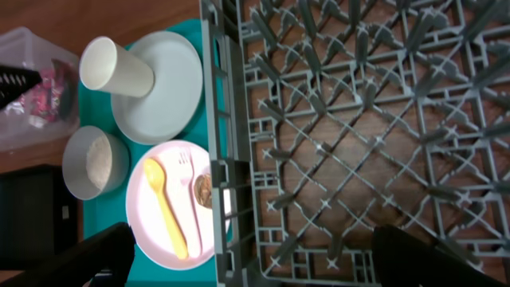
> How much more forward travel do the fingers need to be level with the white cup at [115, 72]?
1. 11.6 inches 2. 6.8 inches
1. 11.6 inches
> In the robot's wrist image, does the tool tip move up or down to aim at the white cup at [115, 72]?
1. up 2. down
1. up
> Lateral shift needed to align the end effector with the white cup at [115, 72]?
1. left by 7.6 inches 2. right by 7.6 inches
1. left by 7.6 inches
